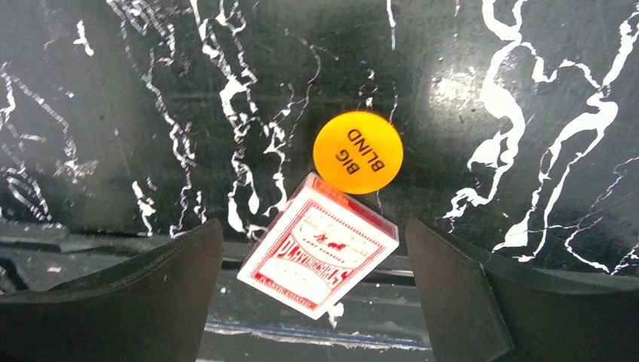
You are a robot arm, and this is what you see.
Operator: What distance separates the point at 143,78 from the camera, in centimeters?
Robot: 17.7 cm
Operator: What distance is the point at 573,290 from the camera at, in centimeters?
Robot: 6.3 cm
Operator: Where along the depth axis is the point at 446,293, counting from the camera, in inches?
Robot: 4.1 in
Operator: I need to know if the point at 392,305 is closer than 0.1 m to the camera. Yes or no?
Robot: no
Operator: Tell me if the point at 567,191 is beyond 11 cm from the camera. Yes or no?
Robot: yes
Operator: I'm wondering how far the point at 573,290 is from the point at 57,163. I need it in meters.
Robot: 0.272 m
